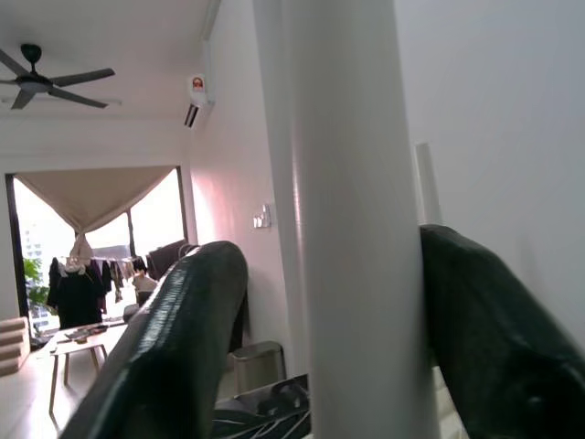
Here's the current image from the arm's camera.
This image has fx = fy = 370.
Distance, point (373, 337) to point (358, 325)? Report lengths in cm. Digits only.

0.4

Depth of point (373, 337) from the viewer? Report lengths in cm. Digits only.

7.5

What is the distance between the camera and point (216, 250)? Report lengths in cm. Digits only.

8.4

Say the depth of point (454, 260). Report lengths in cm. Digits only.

7.3

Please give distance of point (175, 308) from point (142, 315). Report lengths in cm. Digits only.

0.6

